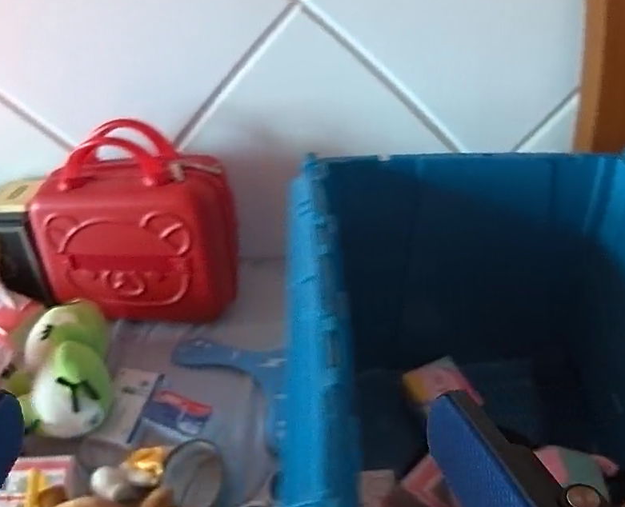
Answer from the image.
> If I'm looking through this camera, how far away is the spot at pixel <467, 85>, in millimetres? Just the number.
724
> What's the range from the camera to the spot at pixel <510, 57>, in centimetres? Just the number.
69.4
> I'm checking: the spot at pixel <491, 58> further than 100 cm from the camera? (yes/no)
no
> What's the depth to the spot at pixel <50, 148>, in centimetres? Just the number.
75.7
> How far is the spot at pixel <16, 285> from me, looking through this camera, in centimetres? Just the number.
73.9
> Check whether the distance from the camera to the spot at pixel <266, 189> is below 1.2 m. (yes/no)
yes
